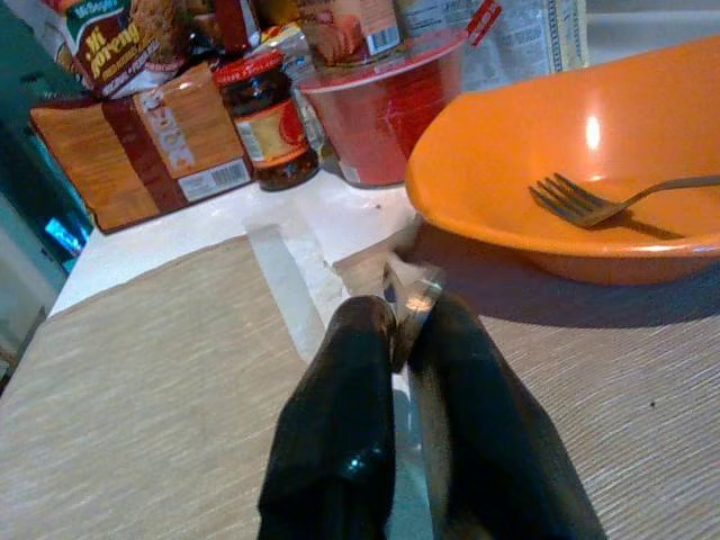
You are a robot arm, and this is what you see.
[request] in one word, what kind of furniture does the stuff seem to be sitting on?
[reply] table
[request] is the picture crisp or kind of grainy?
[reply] it's kind of grainy and a bit soft.
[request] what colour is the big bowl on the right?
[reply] orange
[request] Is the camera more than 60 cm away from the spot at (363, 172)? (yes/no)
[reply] No
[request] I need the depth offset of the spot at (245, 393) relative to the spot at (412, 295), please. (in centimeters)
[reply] 11.9
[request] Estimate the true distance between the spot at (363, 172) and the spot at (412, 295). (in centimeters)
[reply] 28.4
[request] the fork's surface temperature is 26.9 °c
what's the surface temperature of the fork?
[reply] 26.9 °c
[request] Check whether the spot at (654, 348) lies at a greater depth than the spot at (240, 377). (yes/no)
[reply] No
